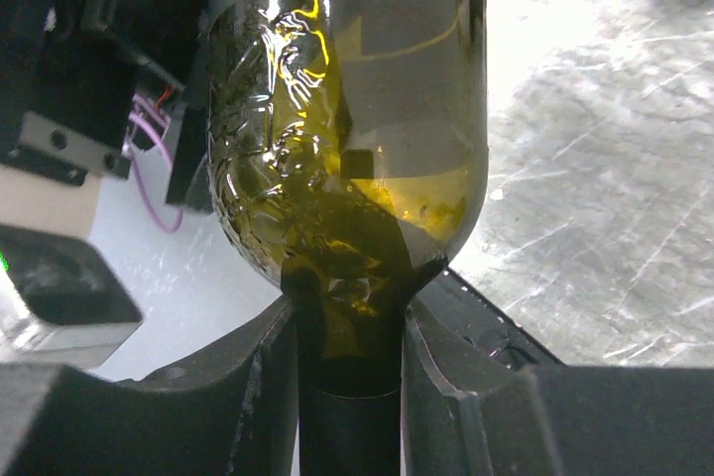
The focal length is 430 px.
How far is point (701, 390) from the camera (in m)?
0.032
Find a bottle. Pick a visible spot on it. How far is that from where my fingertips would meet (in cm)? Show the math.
Where the fingertips would meet: pixel (352, 290), depth ~ 14.9 cm
Bottle: pixel (347, 114), depth ~ 8.9 cm
Ahead = object depth - fingertip depth = 8.9 - 14.9 = -6.0 cm
Right of the fingertips ~ 0.1 cm
Down from the fingertips ~ -4.4 cm
Straight-line distance = sqrt(ahead**2 + right**2 + down**2) = sqrt((-6.0)**2 + 0.1**2 + (-4.4)**2) = 7.4 cm
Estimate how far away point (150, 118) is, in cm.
54.7
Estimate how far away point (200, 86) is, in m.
0.176
